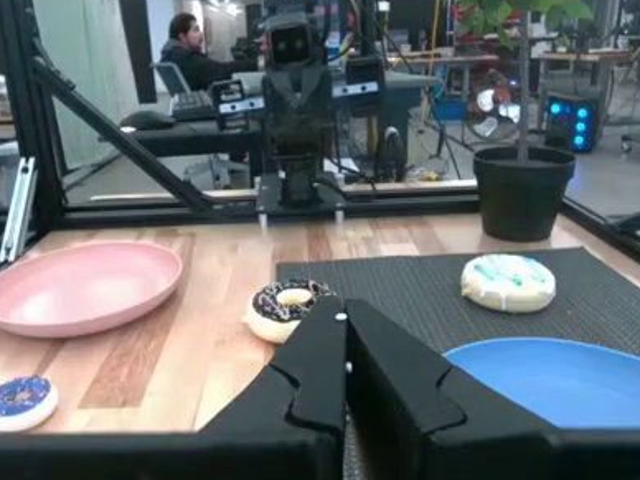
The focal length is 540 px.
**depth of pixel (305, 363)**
7.6 centimetres

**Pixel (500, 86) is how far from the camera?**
336.5 centimetres

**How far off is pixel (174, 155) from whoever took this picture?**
110.7 centimetres

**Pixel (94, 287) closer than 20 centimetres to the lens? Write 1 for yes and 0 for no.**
0

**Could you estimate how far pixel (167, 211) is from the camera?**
75.8 centimetres

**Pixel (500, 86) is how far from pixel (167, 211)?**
306.6 centimetres

